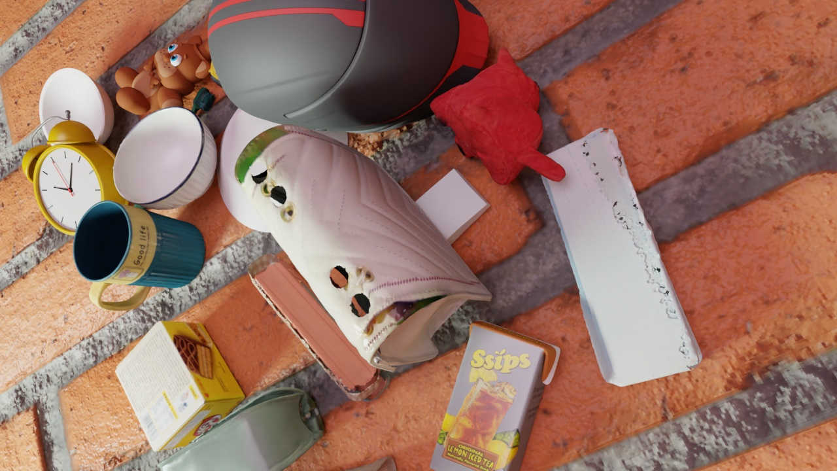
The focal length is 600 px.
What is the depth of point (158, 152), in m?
0.639
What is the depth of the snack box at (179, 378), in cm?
62.5
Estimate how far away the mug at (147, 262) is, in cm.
64.8
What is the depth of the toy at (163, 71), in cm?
70.5
